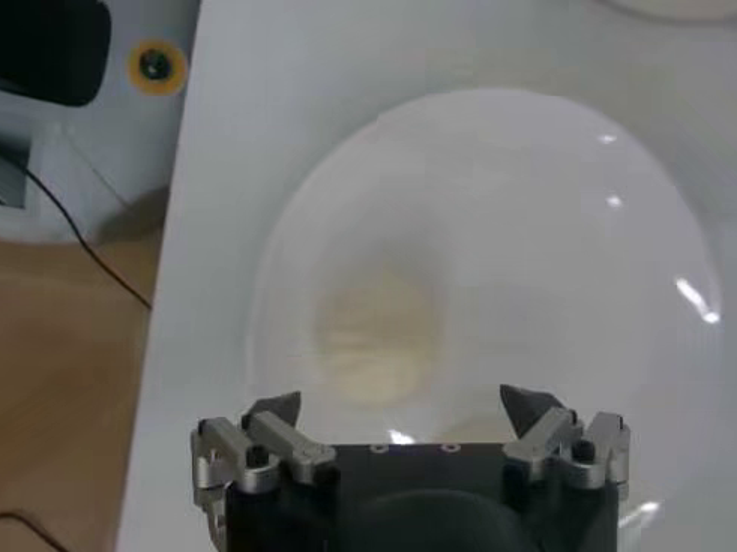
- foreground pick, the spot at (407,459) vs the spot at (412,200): spot at (407,459)
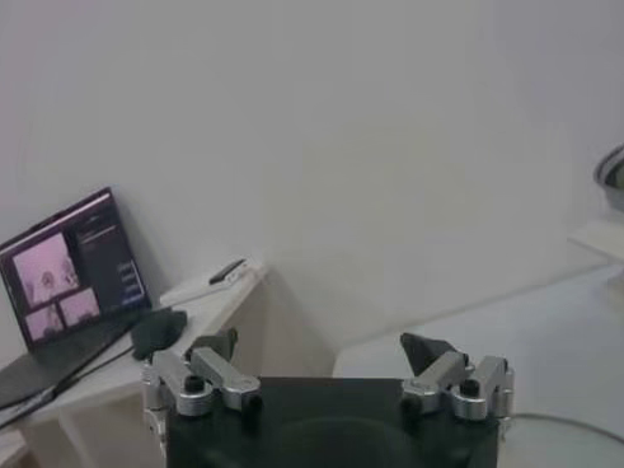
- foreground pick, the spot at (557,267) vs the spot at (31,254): spot at (557,267)
